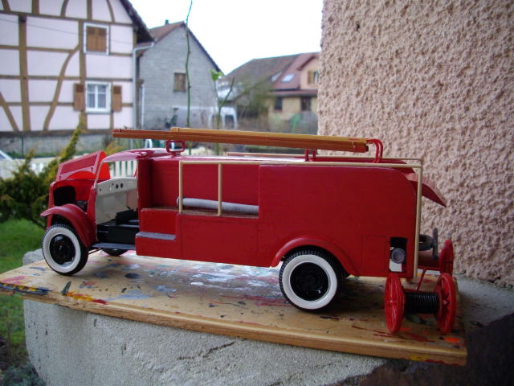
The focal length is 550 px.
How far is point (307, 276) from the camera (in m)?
0.635
